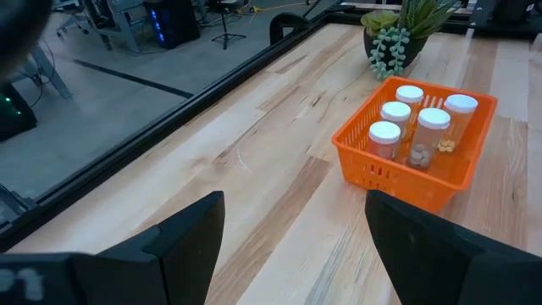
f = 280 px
my fingertips and the round white cap seen at (434, 118), less than 10 centimeters apart?
A. Yes B. No
B.
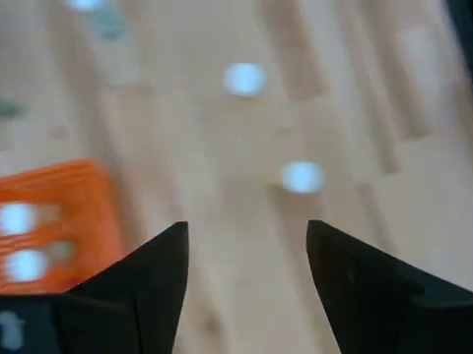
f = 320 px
my fingertips and the round white cap seen at (26, 262), less than 40 centimeters apart?
A. No B. Yes
B.
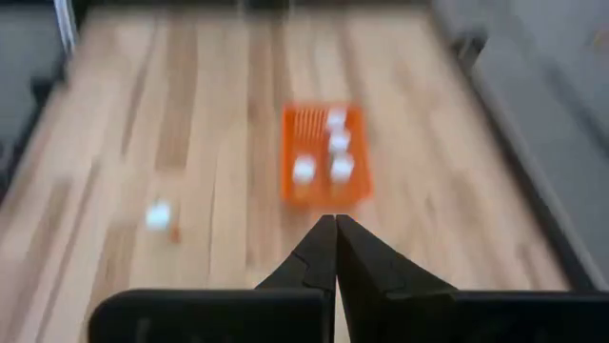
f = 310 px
my fingertips and the white cap seen at (303, 175), less than 20 centimeters apart?
A. No B. Yes
A.
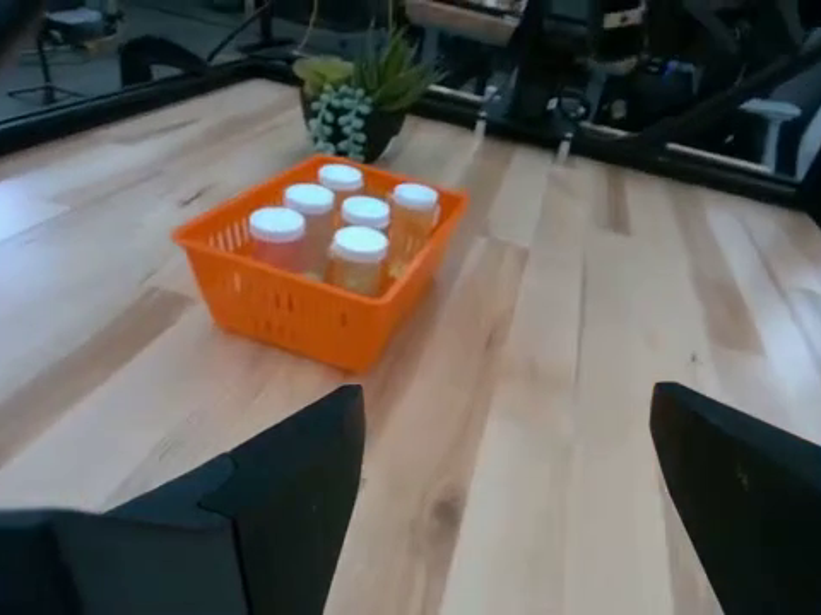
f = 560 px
my fingertips and the basket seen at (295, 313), less than 30 centimeters apart?
A. Yes B. No
A.
